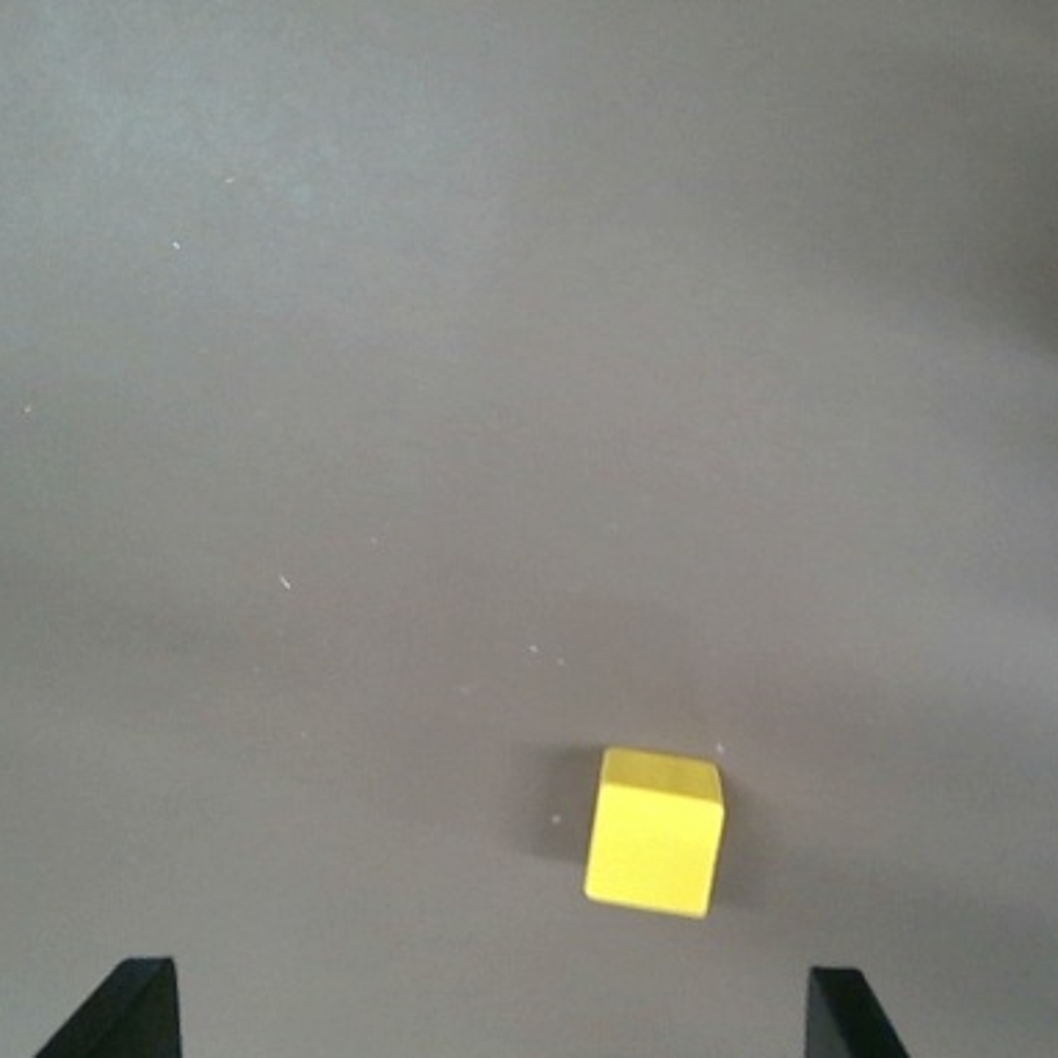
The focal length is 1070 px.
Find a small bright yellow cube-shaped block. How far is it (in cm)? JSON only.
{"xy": [661, 808], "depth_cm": 41.5}
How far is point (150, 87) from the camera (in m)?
0.42
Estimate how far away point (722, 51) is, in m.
0.41
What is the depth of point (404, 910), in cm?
48.6
